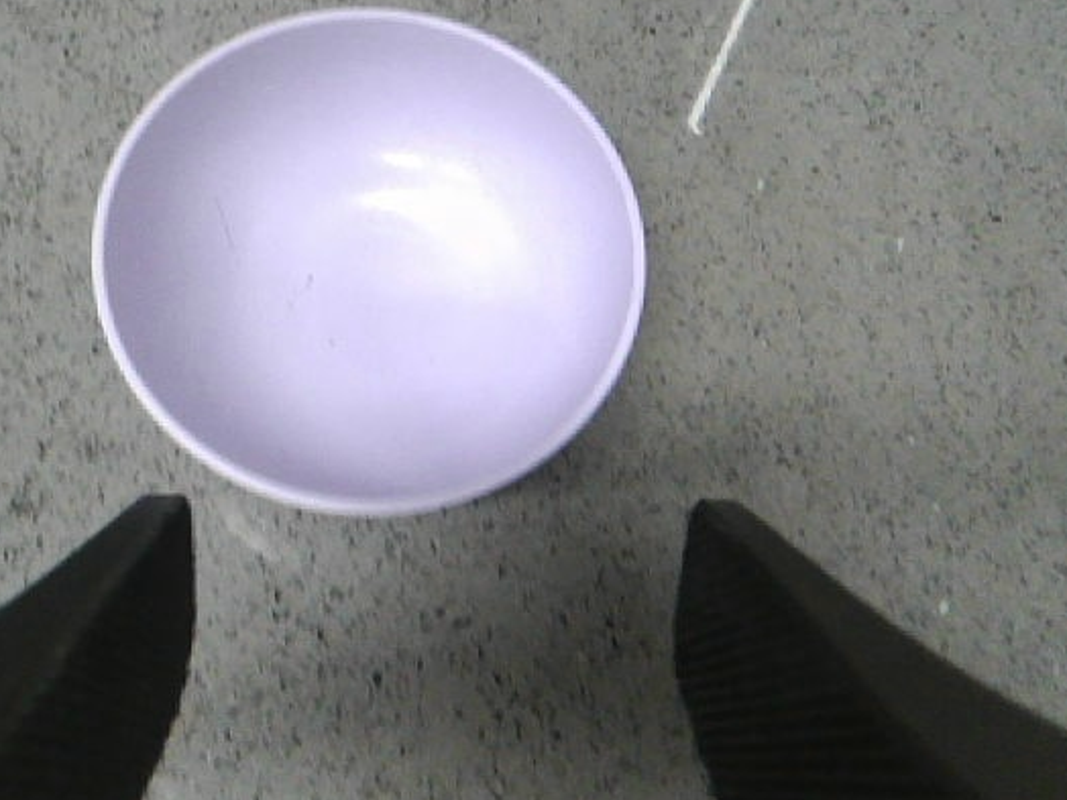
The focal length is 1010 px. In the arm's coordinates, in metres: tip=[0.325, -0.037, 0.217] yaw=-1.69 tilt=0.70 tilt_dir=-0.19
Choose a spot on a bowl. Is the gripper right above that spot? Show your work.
Bowl: pixel (369, 249)
Spot straight below the gripper: (392, 623)
Gap right in the image ≈ -0.010 m
Gap up in the image ≈ 0.103 m
Image right, in the arm's axes = (cos(yaw), sin(yaw)) = (cos(-1.69), sin(-1.69)) = (-0.119, -0.993)
Image up, in the arm's axes = (-sin(yaw), cos(yaw)) = (0.993, -0.119)
Move = gap right × image right + gap up × image up = -0.010 × (-0.119, -0.993) + 0.103 × (0.993, -0.119) = (0.103, -0.002) m
Goal = tip + move = (0.325, -0.037) + (0.103, -0.002) = (0.428, -0.039) m
Length of the move = √(0.103² + (-0.002)²) = 0.103 m
Lined up (within 0.02 m)? 0.103 ≥ 0.02, so no
